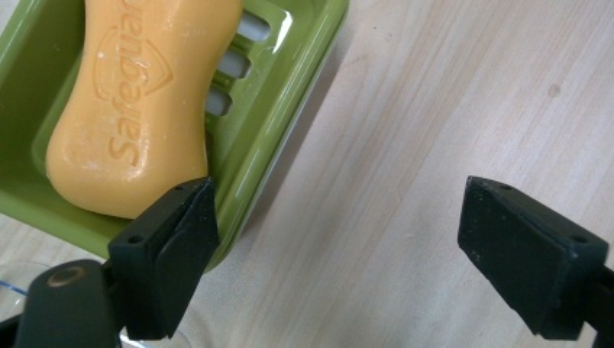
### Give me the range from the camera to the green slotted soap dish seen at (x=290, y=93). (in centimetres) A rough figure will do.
I'd estimate 10 cm.

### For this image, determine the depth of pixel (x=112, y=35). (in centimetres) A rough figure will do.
About 9 cm from the camera.

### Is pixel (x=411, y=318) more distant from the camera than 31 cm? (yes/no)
no

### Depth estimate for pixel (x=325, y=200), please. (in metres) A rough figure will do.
0.14 m.

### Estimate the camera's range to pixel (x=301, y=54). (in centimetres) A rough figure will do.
Roughly 11 cm from the viewpoint.

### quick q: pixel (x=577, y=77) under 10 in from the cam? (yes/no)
yes

